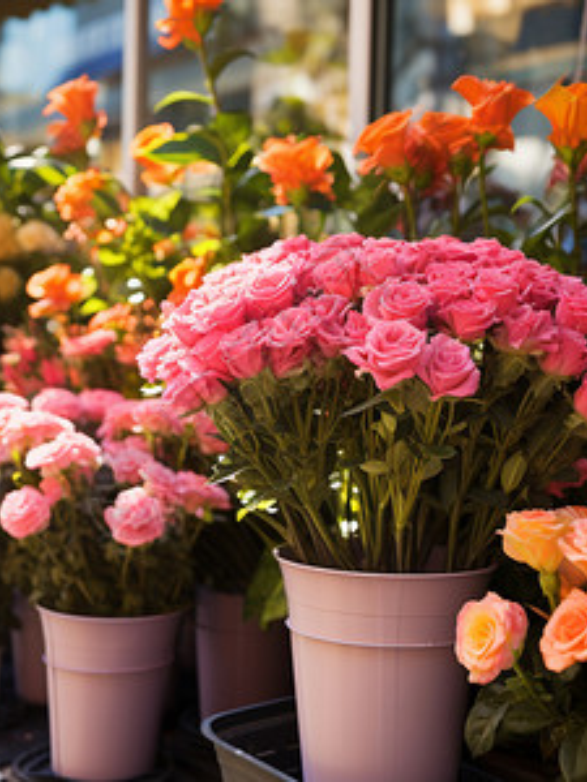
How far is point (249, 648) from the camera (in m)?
1.303
